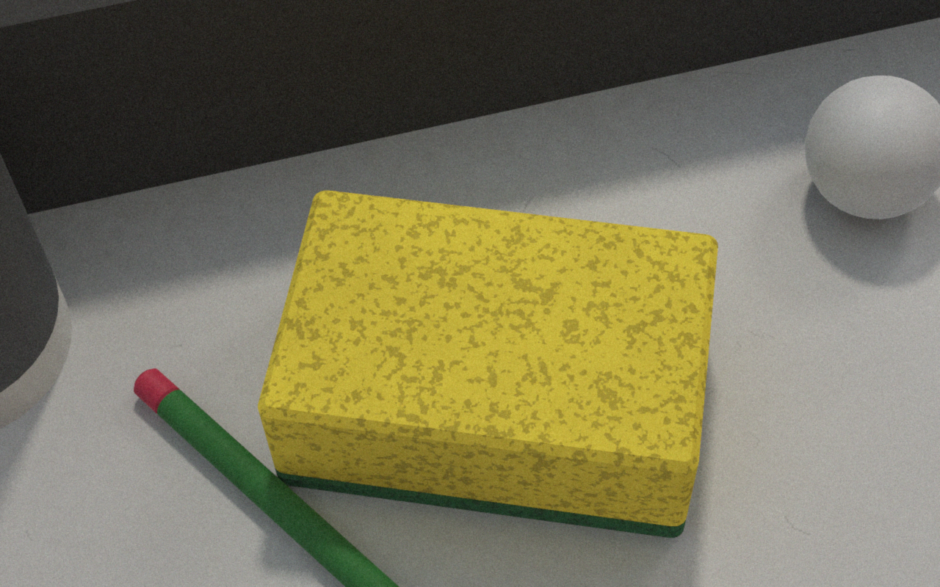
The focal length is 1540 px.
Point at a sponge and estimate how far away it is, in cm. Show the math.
Pixel: (493, 362)
Endpoints: (275, 337), (705, 388)
Size in pixels = √((705 − 275)² + (388 − 337)²) = 433 px
Physical size ≈ 10.5 cm
Distance from the camera = focal length × physical size / size in pixels = 1540 × 10.5 / 433 = 37.3 cm
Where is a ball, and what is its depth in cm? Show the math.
Pixel: (875, 147)
Endpoints: (872, 76), (872, 218)
Size in pixels = 218 − 76 = 142 px
Physical size ≈ 3.9 cm
Distance from the camera = focal length × physical size / size in pixels = 1540 × 3.9 / 142 = 42.3 cm
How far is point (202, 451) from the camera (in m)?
0.40
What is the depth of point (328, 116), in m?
0.45
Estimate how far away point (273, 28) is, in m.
0.41
